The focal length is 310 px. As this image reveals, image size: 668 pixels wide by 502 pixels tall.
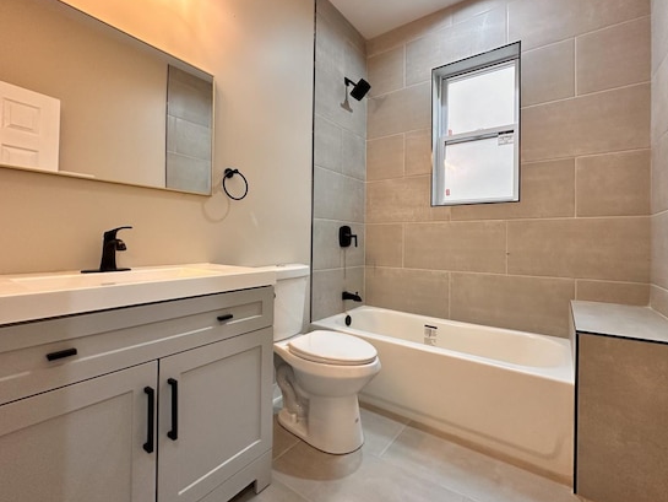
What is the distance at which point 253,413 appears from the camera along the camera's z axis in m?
1.27

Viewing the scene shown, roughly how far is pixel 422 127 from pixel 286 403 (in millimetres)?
2179

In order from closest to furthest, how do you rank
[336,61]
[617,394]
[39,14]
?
[39,14]
[617,394]
[336,61]

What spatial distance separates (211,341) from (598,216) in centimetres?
218

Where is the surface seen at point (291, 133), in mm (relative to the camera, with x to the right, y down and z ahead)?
(-283, -784, 2047)

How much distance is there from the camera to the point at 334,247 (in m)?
2.44

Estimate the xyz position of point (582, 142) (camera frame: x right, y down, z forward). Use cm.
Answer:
(151, -66, 188)

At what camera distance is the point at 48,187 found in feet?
3.63

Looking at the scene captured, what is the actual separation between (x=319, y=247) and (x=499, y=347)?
1386 mm

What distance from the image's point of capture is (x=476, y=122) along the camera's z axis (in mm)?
2378

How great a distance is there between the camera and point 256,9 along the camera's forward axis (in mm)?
1800

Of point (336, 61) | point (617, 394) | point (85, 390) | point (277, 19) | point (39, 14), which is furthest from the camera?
point (336, 61)

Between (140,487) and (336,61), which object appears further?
(336,61)

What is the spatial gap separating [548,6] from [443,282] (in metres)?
1.94

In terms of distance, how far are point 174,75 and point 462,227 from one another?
2005 mm

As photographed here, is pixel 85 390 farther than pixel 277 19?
No

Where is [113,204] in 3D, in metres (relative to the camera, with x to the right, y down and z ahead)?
(-0.90, -0.19, 1.27)

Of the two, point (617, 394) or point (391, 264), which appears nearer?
point (617, 394)

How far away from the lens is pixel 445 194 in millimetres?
2491

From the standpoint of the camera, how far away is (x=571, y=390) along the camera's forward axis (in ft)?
4.56

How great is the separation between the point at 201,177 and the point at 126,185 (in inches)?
13.4

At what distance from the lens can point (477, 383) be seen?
1.62 m

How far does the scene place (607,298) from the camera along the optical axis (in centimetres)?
185
